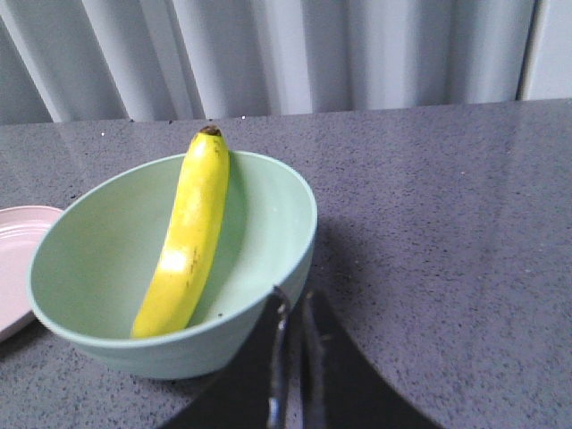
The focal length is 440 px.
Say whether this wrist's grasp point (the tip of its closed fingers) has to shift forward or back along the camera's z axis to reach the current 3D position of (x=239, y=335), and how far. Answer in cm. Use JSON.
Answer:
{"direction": "forward", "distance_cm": 13.3}

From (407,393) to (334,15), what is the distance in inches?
18.11

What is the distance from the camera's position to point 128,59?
63.8 cm

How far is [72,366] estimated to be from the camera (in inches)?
13.22

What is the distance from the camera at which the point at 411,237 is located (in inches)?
15.87

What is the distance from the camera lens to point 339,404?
6.8 centimetres

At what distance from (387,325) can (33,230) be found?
381mm

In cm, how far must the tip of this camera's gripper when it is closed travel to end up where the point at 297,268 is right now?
14.1

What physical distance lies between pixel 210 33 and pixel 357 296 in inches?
16.45

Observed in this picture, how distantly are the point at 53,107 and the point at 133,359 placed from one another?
611mm

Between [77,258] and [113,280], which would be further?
[113,280]

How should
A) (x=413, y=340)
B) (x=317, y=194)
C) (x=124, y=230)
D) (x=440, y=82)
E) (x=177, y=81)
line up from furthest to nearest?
(x=177, y=81) → (x=440, y=82) → (x=317, y=194) → (x=124, y=230) → (x=413, y=340)

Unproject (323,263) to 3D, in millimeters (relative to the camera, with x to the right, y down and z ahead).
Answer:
(30, 52, 392)

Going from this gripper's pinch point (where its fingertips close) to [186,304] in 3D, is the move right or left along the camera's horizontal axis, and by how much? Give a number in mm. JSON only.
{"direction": "left", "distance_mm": 76}

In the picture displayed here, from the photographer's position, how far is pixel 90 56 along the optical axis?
665 mm

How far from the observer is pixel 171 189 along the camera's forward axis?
1.253ft

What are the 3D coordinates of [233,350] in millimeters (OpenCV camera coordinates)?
(-33, 86, 259)

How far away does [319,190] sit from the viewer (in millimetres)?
482

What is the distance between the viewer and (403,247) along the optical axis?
39.5cm

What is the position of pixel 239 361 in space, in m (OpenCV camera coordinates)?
(-0.009, 0.029, 0.081)

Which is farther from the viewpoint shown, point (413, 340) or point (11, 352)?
point (11, 352)

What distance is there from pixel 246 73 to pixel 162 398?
464mm

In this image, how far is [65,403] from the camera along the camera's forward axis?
31.1 centimetres

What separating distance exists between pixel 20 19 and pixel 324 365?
2.390 feet

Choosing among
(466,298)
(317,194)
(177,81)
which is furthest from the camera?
(177,81)

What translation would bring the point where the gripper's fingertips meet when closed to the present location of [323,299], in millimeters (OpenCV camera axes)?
(8, -9, -11)

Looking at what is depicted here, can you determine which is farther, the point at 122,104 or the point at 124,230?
the point at 122,104
